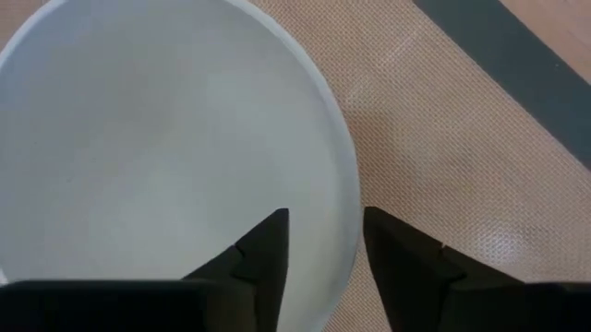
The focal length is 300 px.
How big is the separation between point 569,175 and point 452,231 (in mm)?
58

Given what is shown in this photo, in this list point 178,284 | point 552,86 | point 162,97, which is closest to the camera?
point 178,284

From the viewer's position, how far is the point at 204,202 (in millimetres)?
177

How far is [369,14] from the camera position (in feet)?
0.487

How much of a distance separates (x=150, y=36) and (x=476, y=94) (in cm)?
16.2

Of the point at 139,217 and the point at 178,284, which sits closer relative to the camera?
the point at 178,284

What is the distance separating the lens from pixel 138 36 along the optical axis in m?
0.148

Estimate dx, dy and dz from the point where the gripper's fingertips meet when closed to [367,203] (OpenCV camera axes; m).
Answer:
(0.027, 0.000, 0.050)

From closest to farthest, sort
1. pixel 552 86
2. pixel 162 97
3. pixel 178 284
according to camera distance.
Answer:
pixel 178 284
pixel 552 86
pixel 162 97

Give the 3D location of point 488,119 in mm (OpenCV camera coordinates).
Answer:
(92, -23, 143)

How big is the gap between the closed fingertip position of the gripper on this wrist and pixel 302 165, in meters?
0.051

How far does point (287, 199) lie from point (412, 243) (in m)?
0.096

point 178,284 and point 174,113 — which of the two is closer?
point 178,284

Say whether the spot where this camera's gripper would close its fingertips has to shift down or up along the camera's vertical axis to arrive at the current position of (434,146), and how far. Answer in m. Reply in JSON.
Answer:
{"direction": "up", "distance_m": 0.029}

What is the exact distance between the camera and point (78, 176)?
0.171 metres

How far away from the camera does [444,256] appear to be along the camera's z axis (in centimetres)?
6.7

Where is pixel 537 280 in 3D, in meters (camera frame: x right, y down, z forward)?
(0.119, 0.056, 0.147)

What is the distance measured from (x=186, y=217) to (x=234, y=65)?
9.3cm

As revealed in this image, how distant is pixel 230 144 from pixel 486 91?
133 mm

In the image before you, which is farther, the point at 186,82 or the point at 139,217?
the point at 139,217

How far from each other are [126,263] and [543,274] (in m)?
0.229

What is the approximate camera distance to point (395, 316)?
0.080 m

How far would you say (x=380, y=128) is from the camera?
15.4 centimetres

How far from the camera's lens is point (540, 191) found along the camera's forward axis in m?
0.142

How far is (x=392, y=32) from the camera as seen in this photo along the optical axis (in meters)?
0.147

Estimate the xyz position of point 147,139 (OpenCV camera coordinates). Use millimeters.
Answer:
(-87, -16, 173)

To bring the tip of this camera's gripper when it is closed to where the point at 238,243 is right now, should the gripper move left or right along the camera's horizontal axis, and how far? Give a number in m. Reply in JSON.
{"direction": "left", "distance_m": 0.025}
